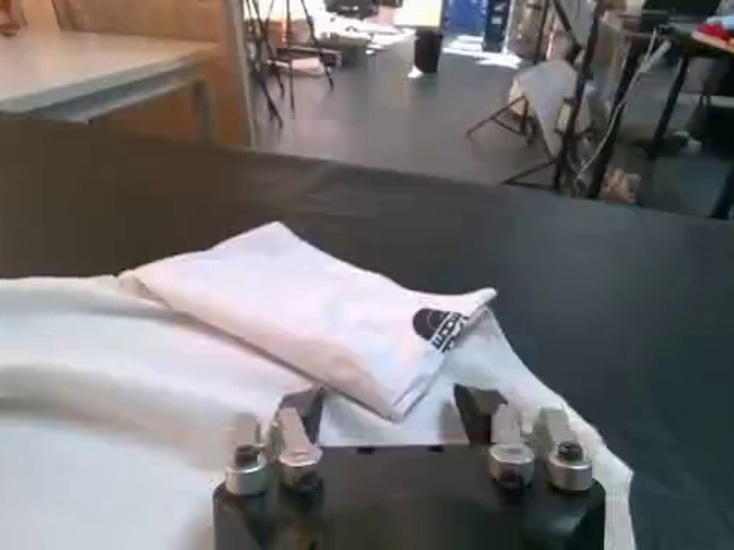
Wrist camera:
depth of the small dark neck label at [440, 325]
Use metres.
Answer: 0.245 m
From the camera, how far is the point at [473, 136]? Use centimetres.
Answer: 322.8 cm
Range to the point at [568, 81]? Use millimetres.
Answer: 2932 mm
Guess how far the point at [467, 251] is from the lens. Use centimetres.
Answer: 35.8 cm
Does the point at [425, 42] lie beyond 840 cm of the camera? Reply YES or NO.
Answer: NO
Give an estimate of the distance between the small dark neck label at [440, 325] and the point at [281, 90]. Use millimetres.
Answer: 4184 mm
